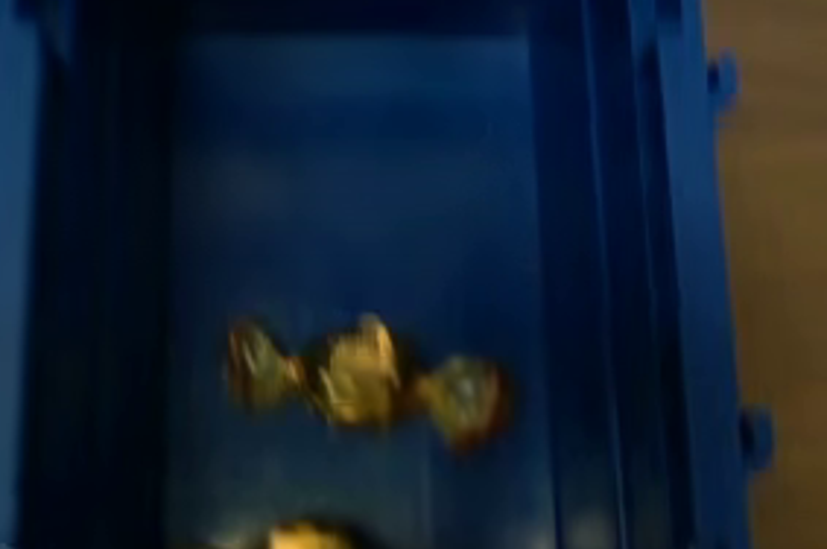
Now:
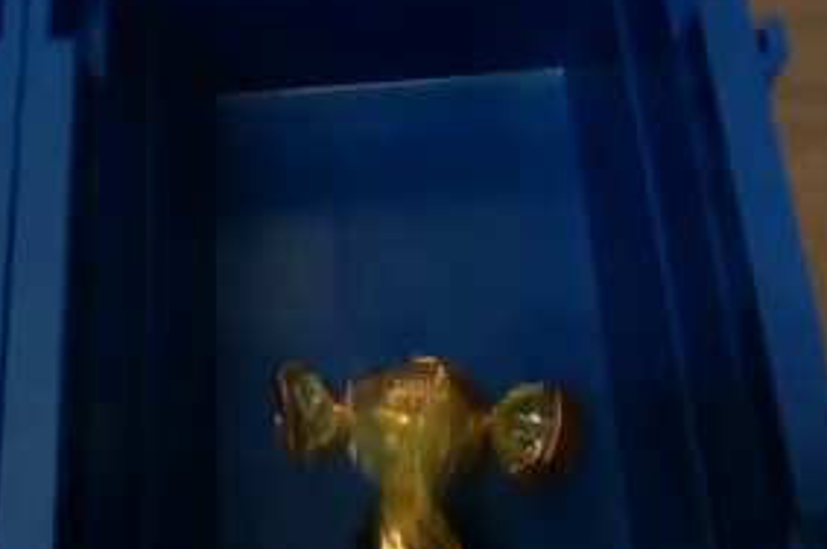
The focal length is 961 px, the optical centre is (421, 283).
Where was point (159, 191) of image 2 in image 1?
[118, 156]
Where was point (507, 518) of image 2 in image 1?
[437, 477]
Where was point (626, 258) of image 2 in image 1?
[569, 245]
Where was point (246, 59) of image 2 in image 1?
[211, 8]
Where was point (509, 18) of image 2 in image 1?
out of view
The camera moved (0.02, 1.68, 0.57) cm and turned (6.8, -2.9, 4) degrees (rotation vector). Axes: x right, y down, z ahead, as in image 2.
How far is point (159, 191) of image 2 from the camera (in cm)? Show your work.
Same point in image 1: (118, 156)
Lens distortion: small
Without the rotation = (118, 156) rotated by (-6.8, 2.9, -4) degrees = (169, 291)
Shift in y = 291 - 191 = 100 px
Pixels from centre = 291 - 283 = 8 px
Depth = (focal length · move down - pixels from centre · move ahead) / shift = (961 · 1.68 - 8 · 0.57) / 100 = (1614.48 - 4.56) / 100 = 1609.92 / 100 = 16.1 cm
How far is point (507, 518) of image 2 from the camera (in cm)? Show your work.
Same point in image 1: (437, 477)
Lens distortion: small
Without the rotation = (437, 477) rotated by (-6.8, 2.9, -4) degrees = (505, 596)
Shift in y = 596 - 518 = 78 px
Pixels from centre = 596 - 283 = 313 px
Depth = (focal length · move down - pixels from centre · move ahead) / shift = (961 · 1.68 - 313 · 0.57) / 78 = (1614.48 - 178.41) / 78 = 1436.07 / 78 = 18.4 cm
